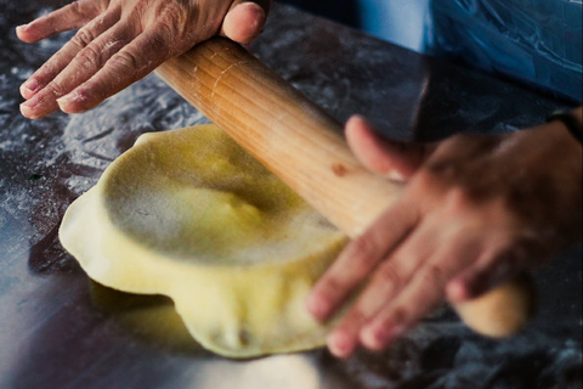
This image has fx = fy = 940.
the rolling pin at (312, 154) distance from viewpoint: 65.9 cm
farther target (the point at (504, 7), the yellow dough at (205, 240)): The point at (504, 7)
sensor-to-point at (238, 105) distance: 71.6 cm
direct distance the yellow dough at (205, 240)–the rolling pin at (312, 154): 10.3 cm
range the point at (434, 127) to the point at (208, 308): 31.9 cm
